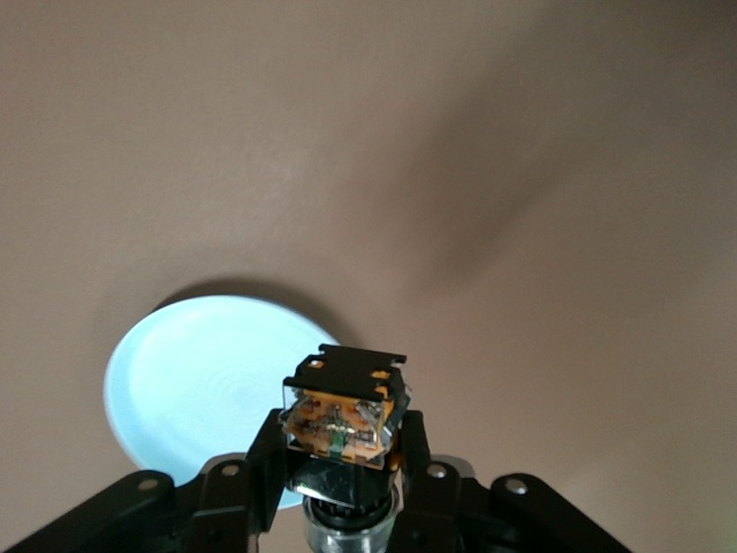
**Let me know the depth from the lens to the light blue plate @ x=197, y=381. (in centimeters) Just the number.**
31.5

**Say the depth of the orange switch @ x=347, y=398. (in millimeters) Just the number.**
126

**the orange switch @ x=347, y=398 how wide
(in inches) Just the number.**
1.5

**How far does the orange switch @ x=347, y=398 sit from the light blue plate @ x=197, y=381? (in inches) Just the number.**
8.9

